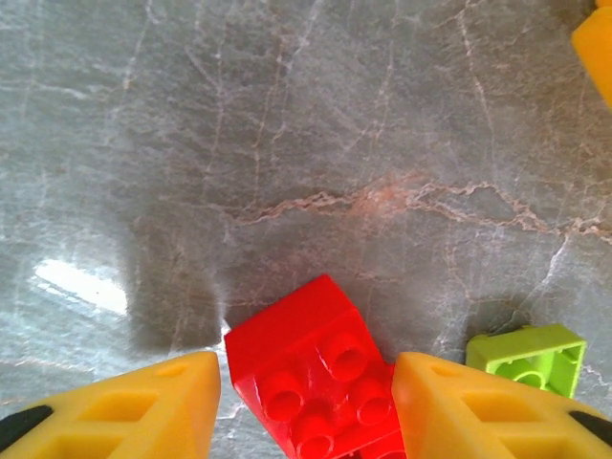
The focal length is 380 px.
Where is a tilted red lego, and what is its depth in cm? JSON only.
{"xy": [306, 368], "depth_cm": 8.5}
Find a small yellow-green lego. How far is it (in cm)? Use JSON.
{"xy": [528, 356], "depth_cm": 10.5}
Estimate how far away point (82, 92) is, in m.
0.07
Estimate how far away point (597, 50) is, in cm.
6.5
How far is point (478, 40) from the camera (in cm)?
8.6
